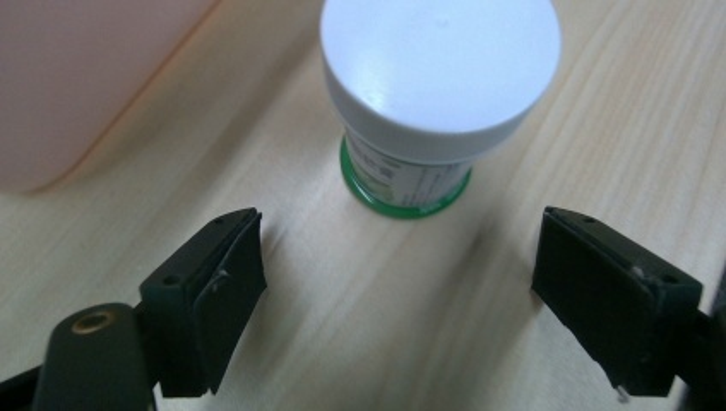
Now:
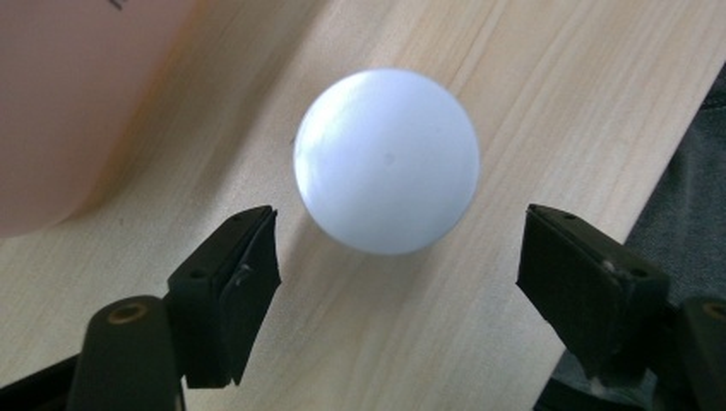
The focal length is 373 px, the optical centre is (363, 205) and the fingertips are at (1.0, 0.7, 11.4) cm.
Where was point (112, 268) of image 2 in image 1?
[88, 248]
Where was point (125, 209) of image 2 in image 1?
[119, 182]
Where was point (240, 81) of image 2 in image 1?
[264, 59]
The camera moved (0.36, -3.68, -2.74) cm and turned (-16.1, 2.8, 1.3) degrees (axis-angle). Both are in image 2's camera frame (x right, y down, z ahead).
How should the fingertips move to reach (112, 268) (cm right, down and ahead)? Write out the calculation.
Same point in image 1: (88, 248)
Lens distortion: small
Corrected for the turn = (88, 248) rotated by (16.1, -2.8, -1.3) degrees = (57, 149)
Disparity in y = 149 − 268 = -119 px
Pixels from centre = 149 − 205 = -56 px
Depth = (focal length × move down − pixels from centre × move ahead) ÷ disparity = (373 × (-3.68) − (-56) × (-2.74)) ÷ (-119) = (-1372.64 − 153.44) ÷ (-119) = -1526.08 ÷ (-119) = 12.8 cm
Right of the camera = (x − centre x) × depth ÷ focal length = (112 − 363) × 12.8 ÷ 373 = -8.6 cm
Down from the camera = (y − centre y) × depth ÷ focal length = (268 − 205) × 12.8 ÷ 373 = 2.2 cm
From the fingertips = (right, down, depth) − fingertips = (-8.6, 2.2, 12.8) − (1.0, 0.7, 11.4) = (-9.6, 1.5, 1.4) cm
If I closed now, would that point be between the fingertips? no
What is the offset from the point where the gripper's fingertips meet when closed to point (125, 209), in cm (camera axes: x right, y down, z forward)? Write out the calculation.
Same point in image 1: (119, 182)
Lens distortion: small
Corrected for the turn = (119, 182) rotated by (16.1, -2.8, -1.3) degrees = (75, 76)
Disparity in y = 76 − 209 = -133 px
Pixels from centre = 76 − 205 = -129 px
Depth = (focal length × move down − pixels from centre × move ahead) ÷ disparity = (373 × (-3.68) − (-129) × (-2.74)) ÷ (-133) = (-1372.64 − 353.46) ÷ (-133) = -1726.1 ÷ (-133) = 13.0 cm
Right of the camera = (x − centre x) × depth ÷ focal length = (125 − 363) × 13.0 ÷ 373 = -8.3 cm
Down from the camera = (y − centre y) × depth ÷ focal length = (209 − 205) × 13.0 ÷ 373 = 0.1 cm
From the fingertips = (right, down, depth) − fingertips = (-8.3, 0.1, 13.0) − (1.0, 0.7, 11.4) = (-9.3, -0.6, 1.6) cm
If I closed now, would that point be between the fingertips? no
